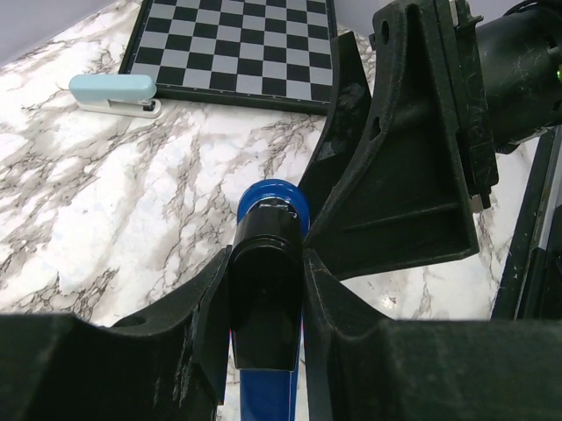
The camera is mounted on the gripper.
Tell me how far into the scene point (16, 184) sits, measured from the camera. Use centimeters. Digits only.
38.6
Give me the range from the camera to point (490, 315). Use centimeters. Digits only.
39.6
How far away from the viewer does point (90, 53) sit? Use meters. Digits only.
0.499
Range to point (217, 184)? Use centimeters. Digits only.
42.5
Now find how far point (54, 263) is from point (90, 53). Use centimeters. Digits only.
32.7
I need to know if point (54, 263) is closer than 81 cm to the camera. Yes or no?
yes
